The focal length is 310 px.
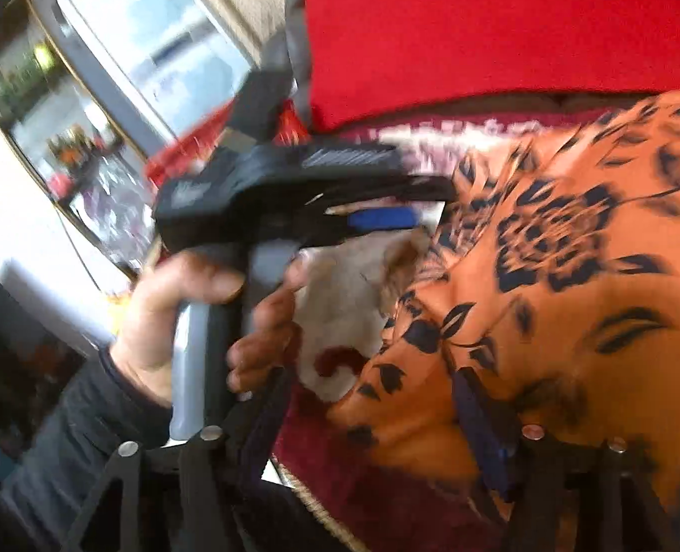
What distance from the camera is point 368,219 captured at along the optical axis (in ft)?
0.705

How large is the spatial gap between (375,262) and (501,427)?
0.212 m

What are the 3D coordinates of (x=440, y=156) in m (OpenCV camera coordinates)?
(0.113, -0.139, 0.322)

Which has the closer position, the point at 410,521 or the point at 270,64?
the point at 410,521

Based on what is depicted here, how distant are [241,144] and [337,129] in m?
0.509

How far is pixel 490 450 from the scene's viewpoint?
7.1 cm

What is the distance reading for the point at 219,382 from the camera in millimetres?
138

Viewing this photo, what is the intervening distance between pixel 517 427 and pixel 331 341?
190 mm

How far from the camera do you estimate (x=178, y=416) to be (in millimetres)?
132

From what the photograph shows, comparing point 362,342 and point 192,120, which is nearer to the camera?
point 362,342

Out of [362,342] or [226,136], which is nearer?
[226,136]

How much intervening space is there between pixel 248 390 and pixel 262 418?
6.0 cm

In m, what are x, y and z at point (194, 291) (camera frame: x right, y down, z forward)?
(-0.066, 0.006, 0.129)

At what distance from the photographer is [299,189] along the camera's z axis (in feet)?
0.382

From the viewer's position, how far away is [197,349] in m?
0.137

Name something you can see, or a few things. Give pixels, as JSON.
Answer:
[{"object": "window", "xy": [163, 37]}]

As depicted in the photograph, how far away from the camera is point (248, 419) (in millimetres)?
86

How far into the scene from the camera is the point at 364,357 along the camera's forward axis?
226 mm
